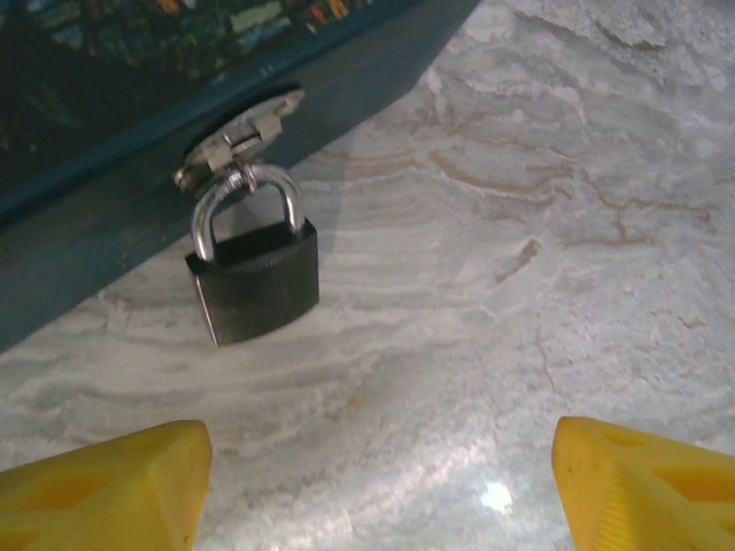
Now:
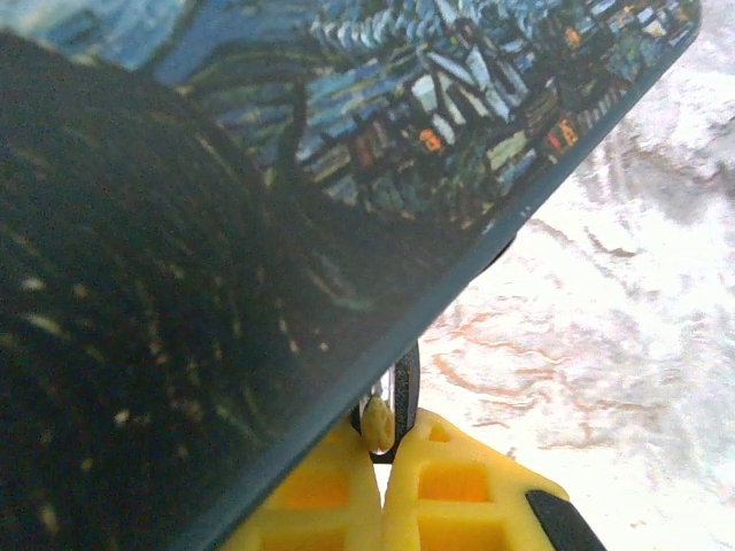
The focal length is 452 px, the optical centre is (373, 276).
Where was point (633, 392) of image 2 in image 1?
[676, 192]
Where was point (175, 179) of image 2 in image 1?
out of view
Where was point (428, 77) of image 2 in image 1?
out of view
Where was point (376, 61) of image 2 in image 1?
out of view
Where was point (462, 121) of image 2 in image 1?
out of view
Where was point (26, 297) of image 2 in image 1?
out of view
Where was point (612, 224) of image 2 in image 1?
[631, 17]
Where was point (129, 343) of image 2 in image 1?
out of view
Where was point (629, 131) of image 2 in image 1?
out of view
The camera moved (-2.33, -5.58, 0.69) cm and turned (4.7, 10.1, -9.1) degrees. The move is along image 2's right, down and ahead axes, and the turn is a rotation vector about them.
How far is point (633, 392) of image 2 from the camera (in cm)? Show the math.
Same point in image 1: (676, 192)
Lens distortion: small
With the camera's turn undone = (676, 192) rotated by (-4.7, -10.1, 9.1) degrees = (576, 274)
Parallax in y = 274 - 392 = -118 px
Pixels from centre = 274 - 276 = -2 px
Depth = (focal length * move down - pixels from centre * move ahead) / parallax = (452 * (-5.58) - (-2) * 0.69) / (-118) = (-2522.16 - (-1.38)) / (-118) = -2520.78 / (-118) = 21.4 cm
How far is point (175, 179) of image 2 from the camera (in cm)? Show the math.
Same point in image 1: out of view, so can't triangulate
Depth ≈ 4.8 cm
